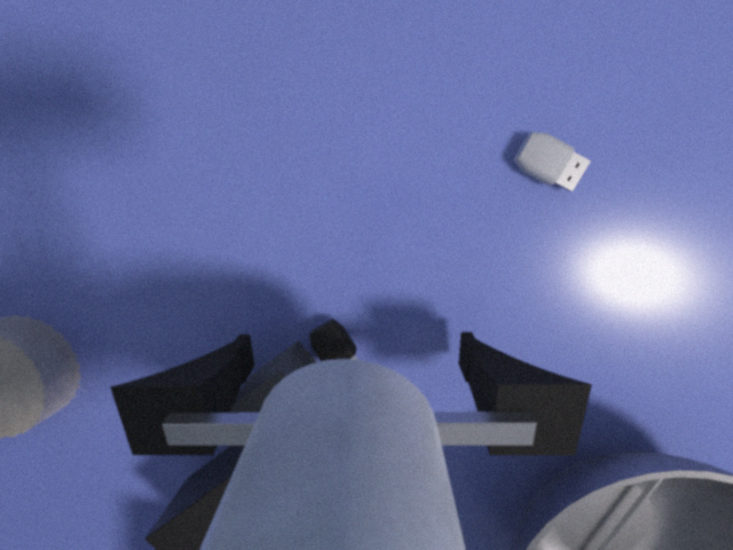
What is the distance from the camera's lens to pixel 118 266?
6.77 inches

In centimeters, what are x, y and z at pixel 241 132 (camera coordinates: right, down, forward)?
(-5.7, -6.5, 15.7)

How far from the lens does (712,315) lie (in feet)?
0.546

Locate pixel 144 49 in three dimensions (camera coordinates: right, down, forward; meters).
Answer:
(-0.098, -0.099, 0.151)

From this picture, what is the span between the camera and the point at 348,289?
170mm

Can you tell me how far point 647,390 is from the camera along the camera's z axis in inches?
6.90

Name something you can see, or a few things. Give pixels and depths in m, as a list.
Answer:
- plug (332, 342): 0.164 m
- cap (33, 374): 0.163 m

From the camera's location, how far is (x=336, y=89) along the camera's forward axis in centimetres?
15.2

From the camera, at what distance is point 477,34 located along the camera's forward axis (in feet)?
0.478

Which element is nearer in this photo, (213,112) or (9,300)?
(213,112)

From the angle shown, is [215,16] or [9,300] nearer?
[215,16]

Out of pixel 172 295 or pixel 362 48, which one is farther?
pixel 172 295

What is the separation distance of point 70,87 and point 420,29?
15.9cm

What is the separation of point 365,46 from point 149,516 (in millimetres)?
277

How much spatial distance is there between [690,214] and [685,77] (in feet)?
0.193

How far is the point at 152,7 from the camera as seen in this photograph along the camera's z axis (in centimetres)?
14.8

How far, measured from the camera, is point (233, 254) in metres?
0.169

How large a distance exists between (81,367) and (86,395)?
0.055 feet
